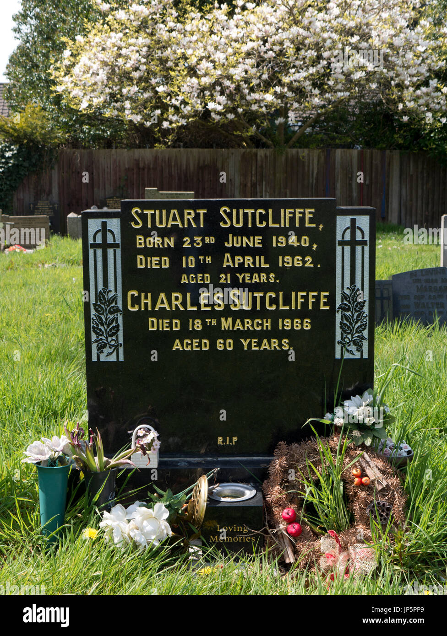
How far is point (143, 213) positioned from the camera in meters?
3.17

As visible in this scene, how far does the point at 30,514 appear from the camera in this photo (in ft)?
9.52

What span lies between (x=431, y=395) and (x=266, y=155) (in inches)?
561

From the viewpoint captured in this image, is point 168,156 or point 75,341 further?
point 168,156

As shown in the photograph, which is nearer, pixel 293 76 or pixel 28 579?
pixel 28 579

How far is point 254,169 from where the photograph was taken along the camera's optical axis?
17.2 metres

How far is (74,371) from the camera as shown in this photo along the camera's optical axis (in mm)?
4559

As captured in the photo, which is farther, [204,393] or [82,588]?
[204,393]

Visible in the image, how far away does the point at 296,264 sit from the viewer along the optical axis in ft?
10.6

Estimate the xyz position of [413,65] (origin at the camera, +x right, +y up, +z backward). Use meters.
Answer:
(4.64, 6.18, -14.79)

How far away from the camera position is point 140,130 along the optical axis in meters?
17.7

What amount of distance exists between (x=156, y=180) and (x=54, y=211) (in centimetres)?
299

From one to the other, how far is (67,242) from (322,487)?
10.00m

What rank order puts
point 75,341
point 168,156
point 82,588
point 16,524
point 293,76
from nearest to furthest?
1. point 82,588
2. point 16,524
3. point 75,341
4. point 293,76
5. point 168,156

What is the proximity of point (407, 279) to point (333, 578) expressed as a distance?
4285mm

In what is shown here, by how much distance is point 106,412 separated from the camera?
3.28 m

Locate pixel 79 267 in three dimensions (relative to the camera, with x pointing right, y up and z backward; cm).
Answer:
(-225, 79, -942)

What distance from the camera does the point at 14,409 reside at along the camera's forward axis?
371 cm

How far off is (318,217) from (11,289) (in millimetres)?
5359

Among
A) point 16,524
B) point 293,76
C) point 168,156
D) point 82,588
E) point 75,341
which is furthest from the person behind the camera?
point 168,156

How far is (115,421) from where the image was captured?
3283 mm

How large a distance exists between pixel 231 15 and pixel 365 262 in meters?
16.7

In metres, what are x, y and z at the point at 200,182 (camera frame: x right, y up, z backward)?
(-0.65, 3.88, -17.31)
